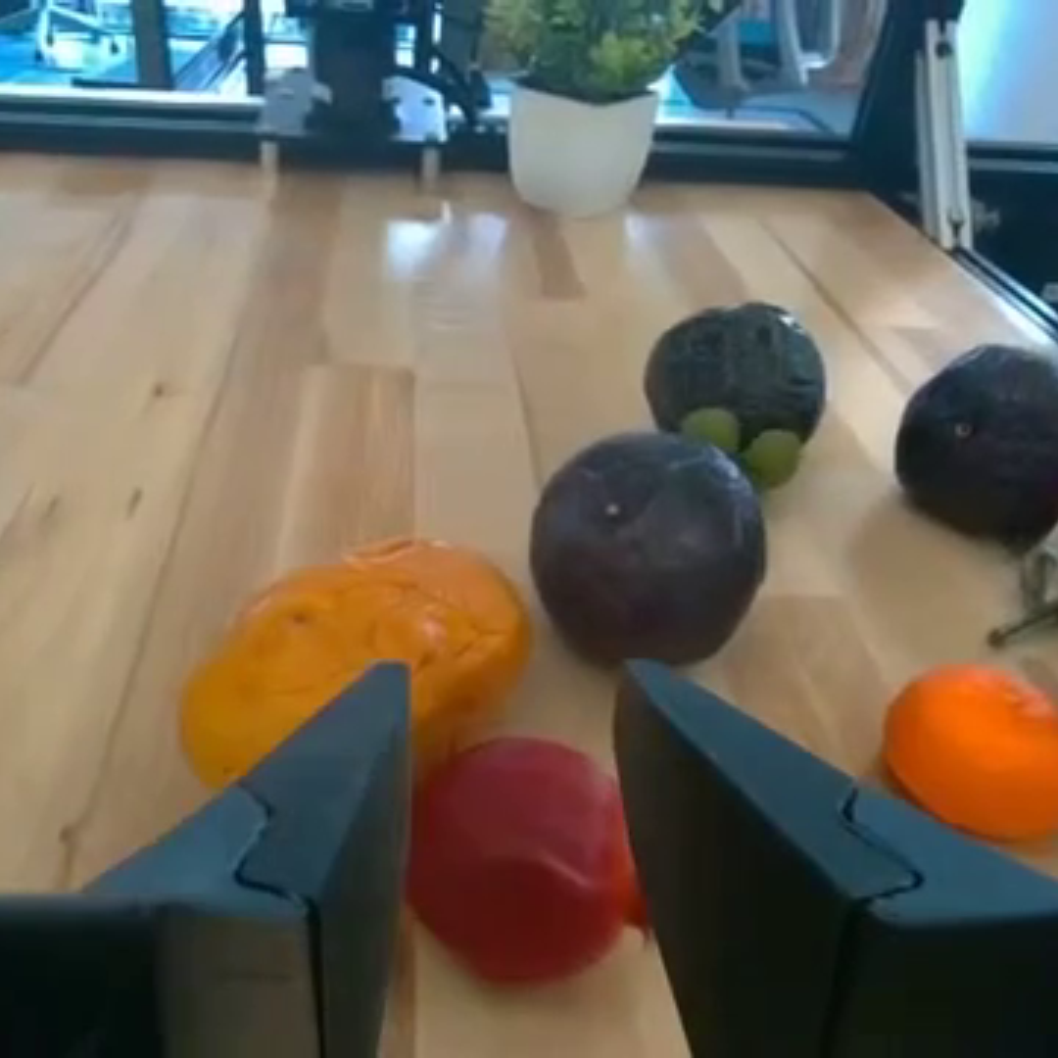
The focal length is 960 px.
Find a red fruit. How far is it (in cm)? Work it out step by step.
Position in the image: (509, 853)
Opposite edges: (496, 736), (538, 982)
Size in pixels = √((538 - 496)² + (982 - 736)²) = 250 px
Physical size ≈ 4.7 cm
Depth = focal length · physical size / size in pixels = 960 · 4.7 / 250 = 18.0 cm
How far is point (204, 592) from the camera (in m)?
0.289
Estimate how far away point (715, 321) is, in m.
0.329
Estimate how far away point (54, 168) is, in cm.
61.5
